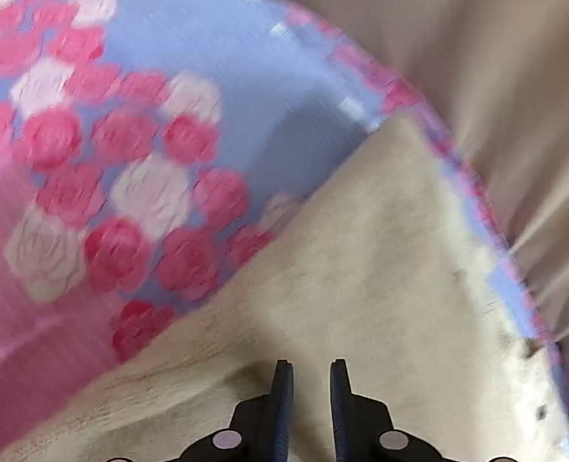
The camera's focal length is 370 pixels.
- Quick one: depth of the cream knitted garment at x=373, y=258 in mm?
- Around 195 mm.
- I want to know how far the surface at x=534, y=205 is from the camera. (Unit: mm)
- The camera is 329 mm from the surface at x=534, y=205.
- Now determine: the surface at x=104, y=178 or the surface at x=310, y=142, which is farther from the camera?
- The surface at x=310, y=142 is further away.
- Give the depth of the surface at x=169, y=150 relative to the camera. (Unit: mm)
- Close to 174 mm.
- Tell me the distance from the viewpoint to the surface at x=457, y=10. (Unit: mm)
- Roughly 250 mm from the viewpoint.
